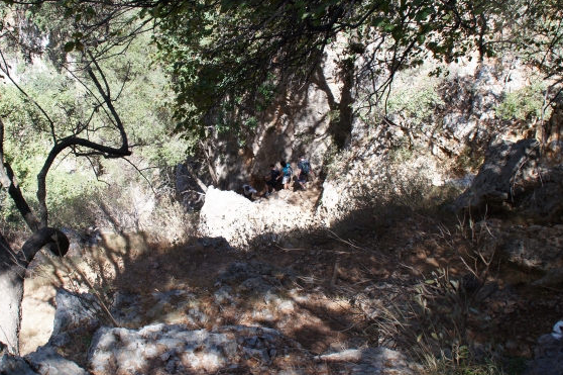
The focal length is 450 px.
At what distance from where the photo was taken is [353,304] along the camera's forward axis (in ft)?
16.4

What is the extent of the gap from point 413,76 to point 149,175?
9934 mm

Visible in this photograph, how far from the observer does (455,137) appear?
406 inches

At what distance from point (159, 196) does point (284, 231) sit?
405cm

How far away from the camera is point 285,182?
49.0 feet

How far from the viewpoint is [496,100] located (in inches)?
381

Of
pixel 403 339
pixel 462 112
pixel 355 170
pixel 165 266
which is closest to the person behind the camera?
pixel 403 339

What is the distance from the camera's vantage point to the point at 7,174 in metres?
6.10

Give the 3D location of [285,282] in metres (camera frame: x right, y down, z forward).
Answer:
(0.04, 1.18, 5.64)

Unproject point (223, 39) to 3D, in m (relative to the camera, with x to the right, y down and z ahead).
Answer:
(-0.68, -1.71, 5.13)

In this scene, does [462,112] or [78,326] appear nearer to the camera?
[78,326]

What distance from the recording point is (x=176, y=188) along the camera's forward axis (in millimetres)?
17139

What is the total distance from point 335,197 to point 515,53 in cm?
512

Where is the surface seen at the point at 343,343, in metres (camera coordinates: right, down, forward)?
(0.57, 1.44, 4.24)

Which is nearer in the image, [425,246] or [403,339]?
[403,339]

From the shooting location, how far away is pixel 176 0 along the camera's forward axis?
4.09m

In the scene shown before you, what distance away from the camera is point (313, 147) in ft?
50.9

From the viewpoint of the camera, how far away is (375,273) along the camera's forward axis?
556 centimetres

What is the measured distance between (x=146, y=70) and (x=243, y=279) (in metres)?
12.5

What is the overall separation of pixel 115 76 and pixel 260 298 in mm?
14855

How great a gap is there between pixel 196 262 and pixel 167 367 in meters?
3.65

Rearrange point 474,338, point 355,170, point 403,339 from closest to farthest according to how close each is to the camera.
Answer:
point 403,339, point 474,338, point 355,170
